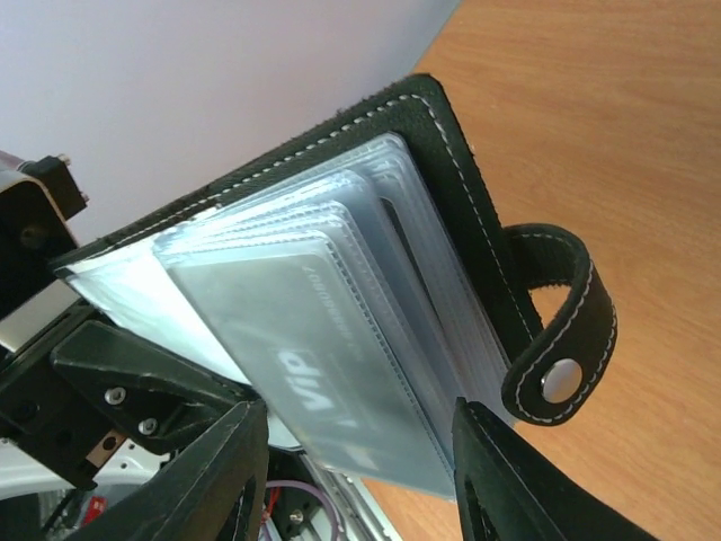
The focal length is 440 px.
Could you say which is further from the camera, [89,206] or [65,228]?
[89,206]

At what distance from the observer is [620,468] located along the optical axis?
34.7 centimetres

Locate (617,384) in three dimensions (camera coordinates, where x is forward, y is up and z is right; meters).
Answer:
(0.369, -0.099, 0.219)

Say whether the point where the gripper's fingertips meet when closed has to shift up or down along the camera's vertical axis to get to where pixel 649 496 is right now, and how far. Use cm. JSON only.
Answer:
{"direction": "down", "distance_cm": 13.9}

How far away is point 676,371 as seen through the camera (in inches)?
13.68

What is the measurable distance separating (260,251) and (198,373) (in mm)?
79

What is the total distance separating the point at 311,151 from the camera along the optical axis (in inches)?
3.78

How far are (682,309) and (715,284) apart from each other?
3.1 cm

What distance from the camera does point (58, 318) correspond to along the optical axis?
0.593 ft

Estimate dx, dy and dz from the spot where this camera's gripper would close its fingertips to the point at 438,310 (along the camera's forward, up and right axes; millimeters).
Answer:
(0, 25, 17)

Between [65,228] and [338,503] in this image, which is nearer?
[65,228]

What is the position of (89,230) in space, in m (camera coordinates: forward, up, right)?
(0.612, 0.051, -0.373)

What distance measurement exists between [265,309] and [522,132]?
0.505m

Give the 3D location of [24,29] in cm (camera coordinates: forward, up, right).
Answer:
(48.6, 26.3, -36.9)

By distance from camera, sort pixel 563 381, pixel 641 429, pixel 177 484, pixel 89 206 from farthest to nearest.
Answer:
pixel 89 206
pixel 641 429
pixel 563 381
pixel 177 484

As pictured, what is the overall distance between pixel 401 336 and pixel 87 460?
0.168 m

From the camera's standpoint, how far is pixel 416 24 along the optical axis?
2.457ft

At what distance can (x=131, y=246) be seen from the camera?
12.7 cm

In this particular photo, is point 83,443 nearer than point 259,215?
No

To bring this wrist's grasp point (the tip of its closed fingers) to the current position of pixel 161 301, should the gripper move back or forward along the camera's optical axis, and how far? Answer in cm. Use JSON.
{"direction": "forward", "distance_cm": 4.4}

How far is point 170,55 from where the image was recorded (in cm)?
57.3

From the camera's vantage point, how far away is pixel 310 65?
68.3 centimetres

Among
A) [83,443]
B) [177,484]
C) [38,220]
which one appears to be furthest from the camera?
[83,443]

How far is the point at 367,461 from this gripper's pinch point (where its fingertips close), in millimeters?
39

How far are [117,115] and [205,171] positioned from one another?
5.43 inches

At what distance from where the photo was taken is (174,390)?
6.06 inches

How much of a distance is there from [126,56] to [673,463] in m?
0.701
